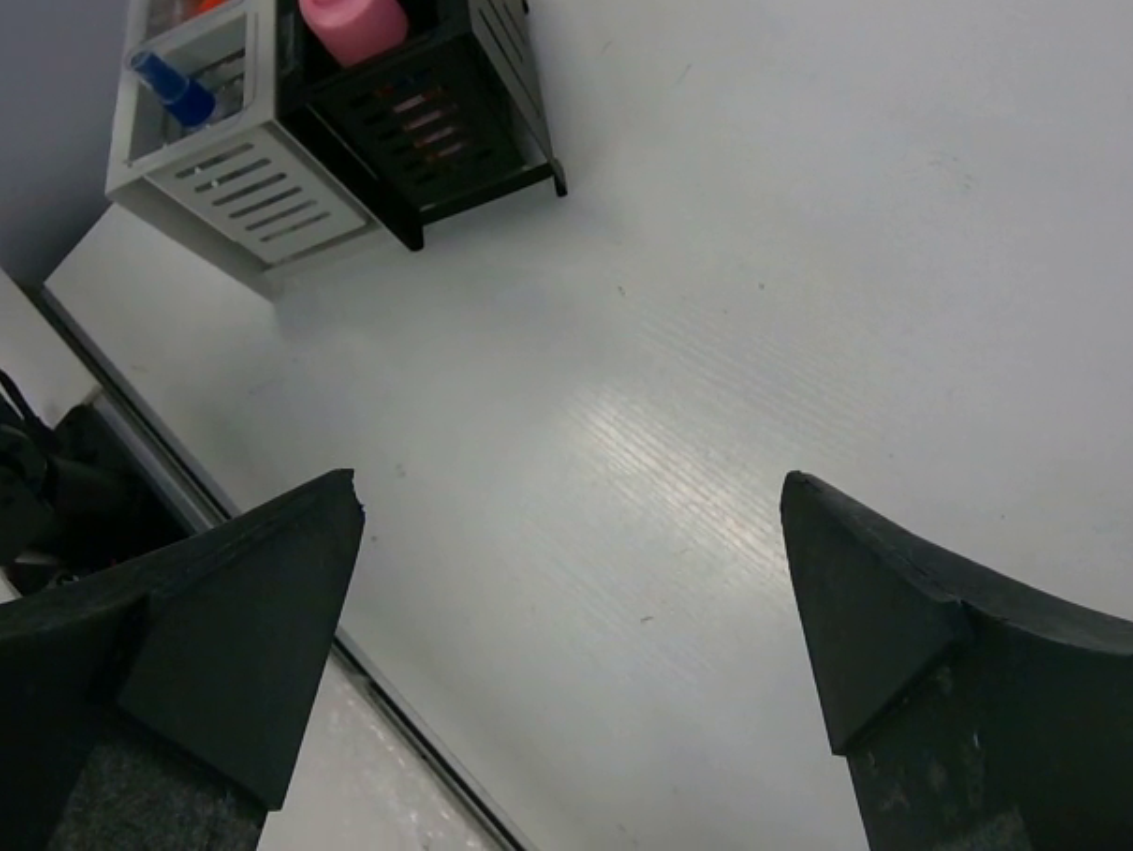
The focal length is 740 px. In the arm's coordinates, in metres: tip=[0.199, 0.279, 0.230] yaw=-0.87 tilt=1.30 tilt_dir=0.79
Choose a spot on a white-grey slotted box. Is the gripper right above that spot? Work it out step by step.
White-grey slotted box: at (233, 190)
Spot straight below the gripper: (743, 618)
Error right in the image ≈ -0.243 m
Error up in the image ≈ 0.222 m
Image right, in the arm's axes = (cos(yaw), sin(yaw)) = (cos(-0.87), sin(-0.87)) = (0.645, -0.764)
Image up, in the arm's axes = (-sin(yaw), cos(yaw)) = (0.764, 0.645)
Move = error right × image right + error up × image up = -0.243 × (0.645, -0.764) + 0.222 × (0.764, 0.645) = (0.013, 0.329) m
Target = tip + move = (0.199, 0.279) + (0.013, 0.329) = (0.212, 0.608) m
Length of the move = √(0.013² + 0.329²) = 0.329 m
Lined up (within 0.02 m)? 0.329 ≥ 0.02, so no
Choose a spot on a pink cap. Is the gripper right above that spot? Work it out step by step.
Pink cap: at (349, 6)
Spot straight below the gripper: (743, 618)
Error right in the image ≈ -0.135 m
Error up in the image ≈ 0.259 m
Image right, in the arm's axes = (cos(yaw), sin(yaw)) = (cos(-0.87), sin(-0.87)) = (0.645, -0.764)
Image up, in the arm's axes = (-sin(yaw), cos(yaw)) = (0.764, 0.645)
Move = error right × image right + error up × image up = -0.135 × (0.645, -0.764) + 0.259 × (0.764, 0.645) = (0.111, 0.270) m
Target = tip + move = (0.199, 0.279) + (0.111, 0.270) = (0.310, 0.549) m
Length of the move = √(0.111² + 0.270²) = 0.292 m
Lined up (within 0.02 m)? 0.292 ≥ 0.02, so no
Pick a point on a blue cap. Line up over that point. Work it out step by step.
Blue cap: at (188, 100)
Spot straight below the gripper: (743, 618)
Error right in the image ≈ -0.251 m
Error up in the image ≈ 0.259 m
Image right, in the arm's axes = (cos(yaw), sin(yaw)) = (cos(-0.87), sin(-0.87)) = (0.645, -0.764)
Image up, in the arm's axes = (-sin(yaw), cos(yaw)) = (0.764, 0.645)
Move = error right × image right + error up × image up = -0.251 × (0.645, -0.764) + 0.259 × (0.764, 0.645) = (0.036, 0.359) m
Target = tip + move = (0.199, 0.279) + (0.036, 0.359) = (0.235, 0.638) m
Length of the move = √(0.036² + 0.359²) = 0.361 m
Already lined up (within 0.02 m)? 0.361 ≥ 0.02, so no
